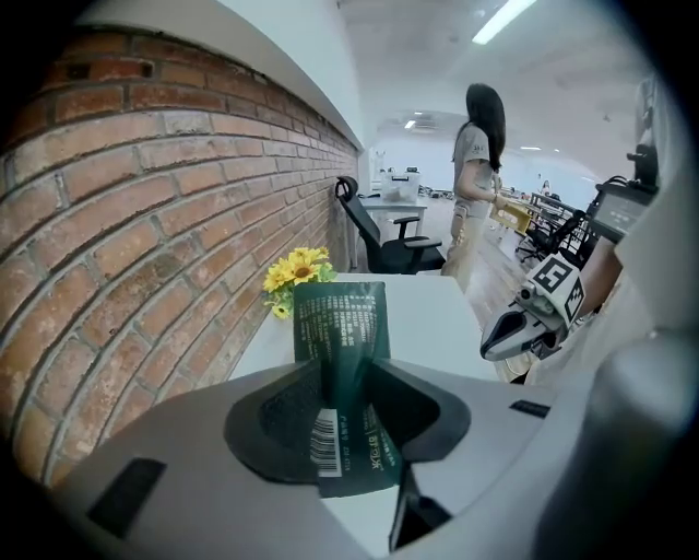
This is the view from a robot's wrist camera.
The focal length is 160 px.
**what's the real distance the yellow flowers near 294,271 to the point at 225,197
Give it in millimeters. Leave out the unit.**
234

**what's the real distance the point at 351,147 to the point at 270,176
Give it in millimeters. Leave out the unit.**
1901

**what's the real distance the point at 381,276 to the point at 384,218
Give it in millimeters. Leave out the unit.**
3347

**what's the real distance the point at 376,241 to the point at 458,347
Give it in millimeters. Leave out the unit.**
906

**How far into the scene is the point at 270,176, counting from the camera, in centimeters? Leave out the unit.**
43.7

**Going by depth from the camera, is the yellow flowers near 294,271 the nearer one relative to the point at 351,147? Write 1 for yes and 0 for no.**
1

